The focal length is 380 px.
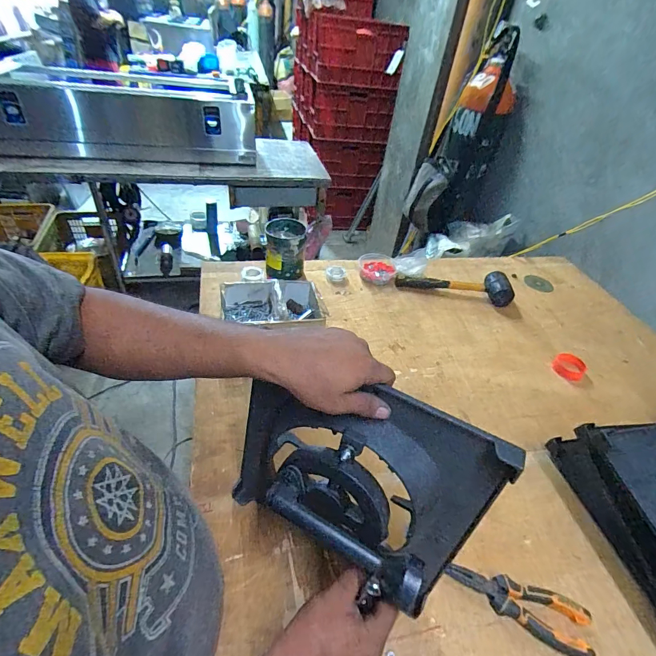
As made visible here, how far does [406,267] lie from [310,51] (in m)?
1.892

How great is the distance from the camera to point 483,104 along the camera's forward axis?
1.405m

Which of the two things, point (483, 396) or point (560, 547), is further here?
point (483, 396)

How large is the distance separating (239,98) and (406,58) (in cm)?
97.3

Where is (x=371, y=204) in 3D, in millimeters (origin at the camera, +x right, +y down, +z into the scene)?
(281, -795, 2421)

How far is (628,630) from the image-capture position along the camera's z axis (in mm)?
502

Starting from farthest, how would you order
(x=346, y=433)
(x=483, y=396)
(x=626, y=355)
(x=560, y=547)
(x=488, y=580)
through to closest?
(x=626, y=355), (x=483, y=396), (x=560, y=547), (x=488, y=580), (x=346, y=433)

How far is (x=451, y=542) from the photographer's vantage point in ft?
1.381

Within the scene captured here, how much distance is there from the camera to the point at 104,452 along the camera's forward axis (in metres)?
0.266

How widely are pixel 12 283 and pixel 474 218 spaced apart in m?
1.583

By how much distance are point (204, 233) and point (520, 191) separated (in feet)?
5.322

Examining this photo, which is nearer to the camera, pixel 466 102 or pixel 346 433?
pixel 346 433

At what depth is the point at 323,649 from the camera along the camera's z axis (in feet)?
1.146

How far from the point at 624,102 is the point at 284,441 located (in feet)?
4.680

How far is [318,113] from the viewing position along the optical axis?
7.803ft

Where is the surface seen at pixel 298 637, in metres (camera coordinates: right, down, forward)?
(-0.028, 0.291, 0.354)

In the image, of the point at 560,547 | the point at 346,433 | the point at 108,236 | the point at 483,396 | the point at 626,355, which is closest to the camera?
the point at 346,433

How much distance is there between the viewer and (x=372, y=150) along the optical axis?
7.820 feet

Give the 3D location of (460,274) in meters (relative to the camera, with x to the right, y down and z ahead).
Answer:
(0.408, -0.165, 1.161)

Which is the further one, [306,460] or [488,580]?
[488,580]

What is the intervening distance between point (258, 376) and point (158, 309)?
13.2cm

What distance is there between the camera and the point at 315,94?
92.00 inches

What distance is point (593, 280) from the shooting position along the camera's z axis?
47.37 inches
